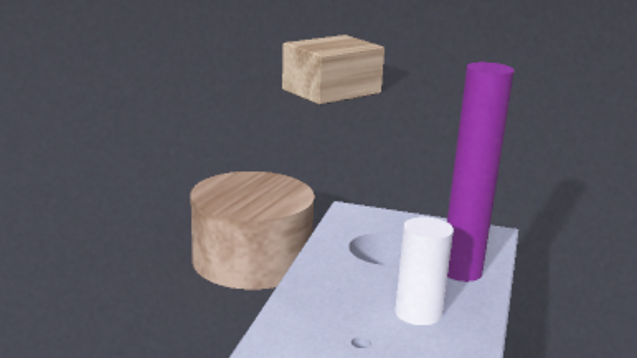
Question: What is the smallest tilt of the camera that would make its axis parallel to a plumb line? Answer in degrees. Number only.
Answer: 68

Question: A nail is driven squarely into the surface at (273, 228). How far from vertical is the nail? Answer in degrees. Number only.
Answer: 89

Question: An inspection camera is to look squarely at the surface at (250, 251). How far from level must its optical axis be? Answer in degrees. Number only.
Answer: 0

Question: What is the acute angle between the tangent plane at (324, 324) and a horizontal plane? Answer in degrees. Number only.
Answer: 0

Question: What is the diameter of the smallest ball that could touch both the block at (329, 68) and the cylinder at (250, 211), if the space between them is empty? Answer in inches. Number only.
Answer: 6.8

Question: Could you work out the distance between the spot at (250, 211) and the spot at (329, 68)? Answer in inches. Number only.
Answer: 8.4

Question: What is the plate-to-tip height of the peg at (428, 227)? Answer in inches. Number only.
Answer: 0.9

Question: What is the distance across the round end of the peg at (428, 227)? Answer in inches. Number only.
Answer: 0.4

